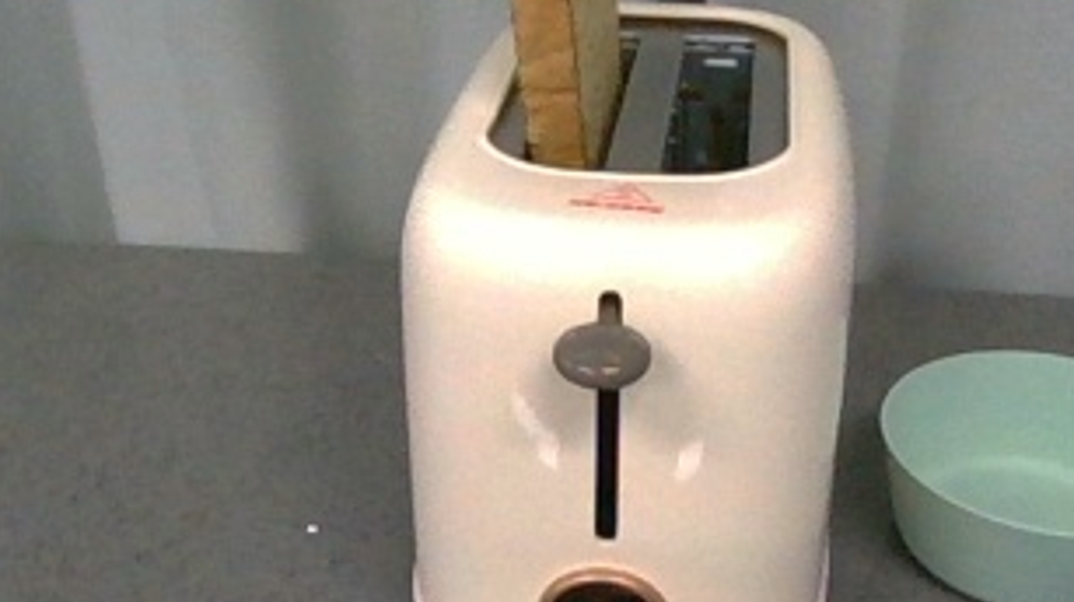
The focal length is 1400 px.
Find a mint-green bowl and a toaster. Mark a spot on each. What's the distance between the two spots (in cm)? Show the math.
Mint-green bowl: pixel (1054, 477), depth ≈ 54.4 cm
Toaster: pixel (627, 330), depth ≈ 34.3 cm
Offset in the image plane ≈ 17.3 cm
Depth offset = 54.4 - 34.3 = 20.1 cm
Straight-line distance = √(offset in the image plane² + depth offset²) = √(17.3² + 20.1²) = 26.5 cm
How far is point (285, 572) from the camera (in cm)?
49.7
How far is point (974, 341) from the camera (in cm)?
66.2
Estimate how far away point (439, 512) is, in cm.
41.0
